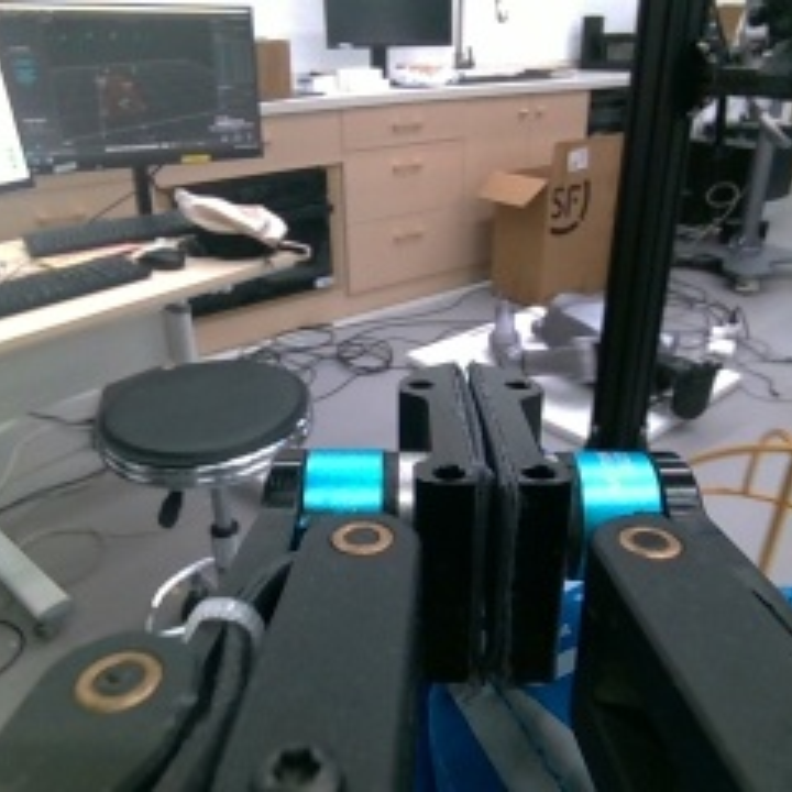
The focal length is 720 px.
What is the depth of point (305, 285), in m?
2.73
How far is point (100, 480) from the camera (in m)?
1.90
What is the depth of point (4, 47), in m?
1.36
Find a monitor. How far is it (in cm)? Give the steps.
Position in the image: (120, 84)
Opposite edges: (14, 107), (259, 107)
Apparent span = 259 − 14 = 245 px
Actual span ≈ 51.1 cm
Distance = focal length × actual span ÷ apparent span = 720 × 51.1 ÷ 245 = 150.2 cm
